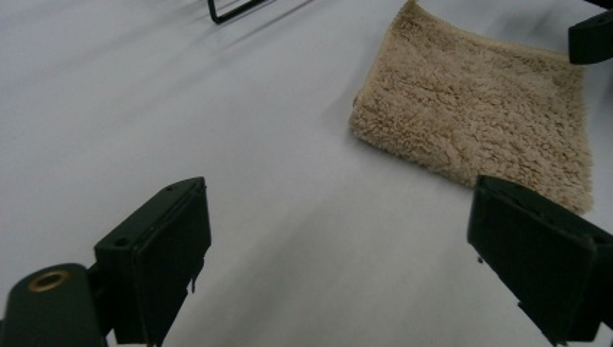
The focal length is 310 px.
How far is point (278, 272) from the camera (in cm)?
13.5
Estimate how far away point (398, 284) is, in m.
0.136
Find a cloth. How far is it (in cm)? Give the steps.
Location: (479, 122)
Edge pixels: (372, 68), (589, 148)
Size in pixels = √((589 - 372)² + (148 - 68)²) = 231 px
Physical size ≈ 12.6 cm
Depth = focal length · physical size / size in pixels = 310 · 12.6 / 231 = 16.9 cm
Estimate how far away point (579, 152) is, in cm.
16.7
